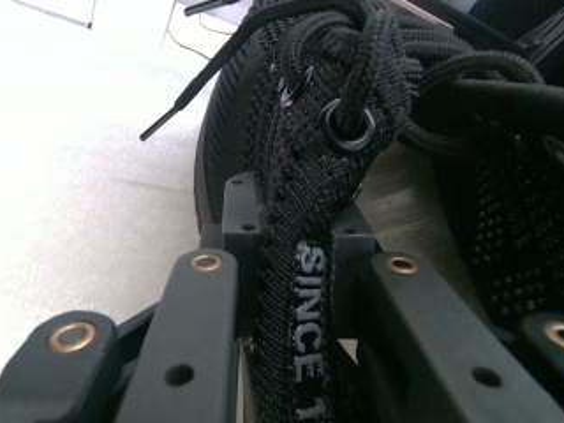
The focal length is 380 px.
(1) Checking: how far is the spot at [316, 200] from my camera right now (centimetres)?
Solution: 8.1
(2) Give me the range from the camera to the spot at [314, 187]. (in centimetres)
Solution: 8.1
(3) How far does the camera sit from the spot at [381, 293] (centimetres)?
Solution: 6.9
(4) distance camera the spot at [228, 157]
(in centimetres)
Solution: 13.4
